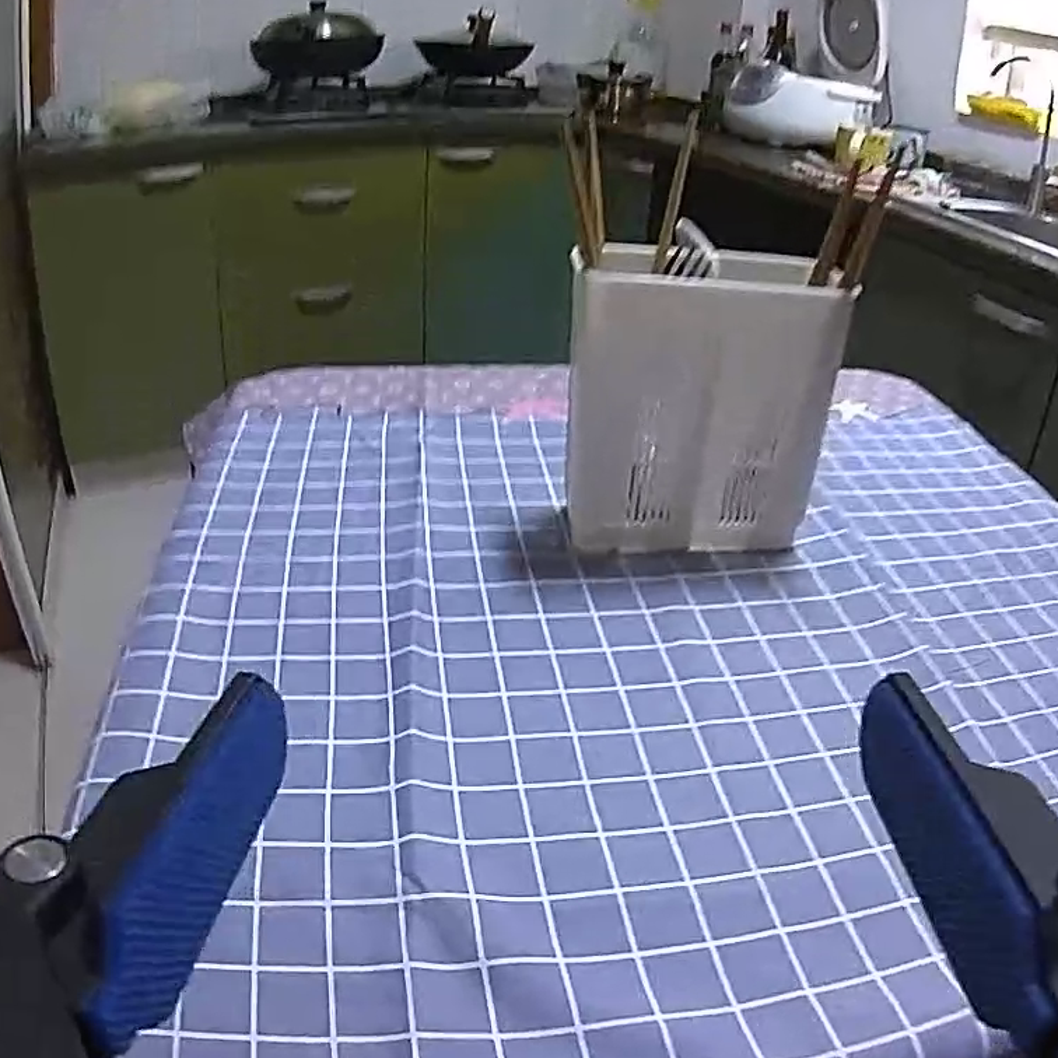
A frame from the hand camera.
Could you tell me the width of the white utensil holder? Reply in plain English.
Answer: 0.138m
